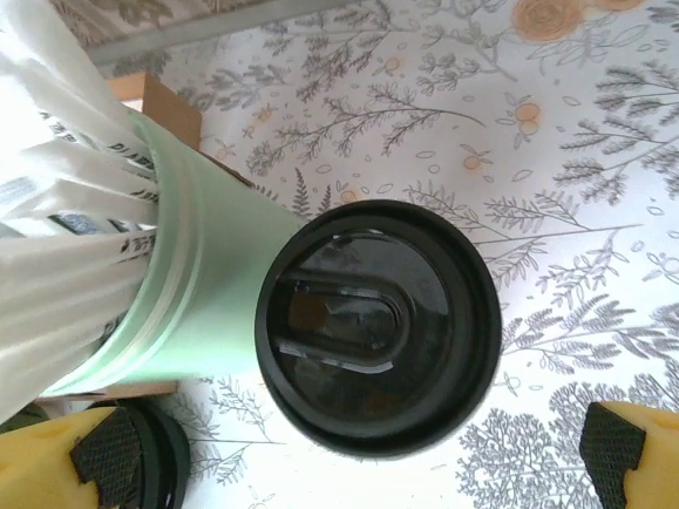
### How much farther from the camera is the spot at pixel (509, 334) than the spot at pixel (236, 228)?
66 millimeters

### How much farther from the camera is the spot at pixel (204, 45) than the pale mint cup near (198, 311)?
205 millimeters

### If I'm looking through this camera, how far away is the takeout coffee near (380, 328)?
147 millimeters

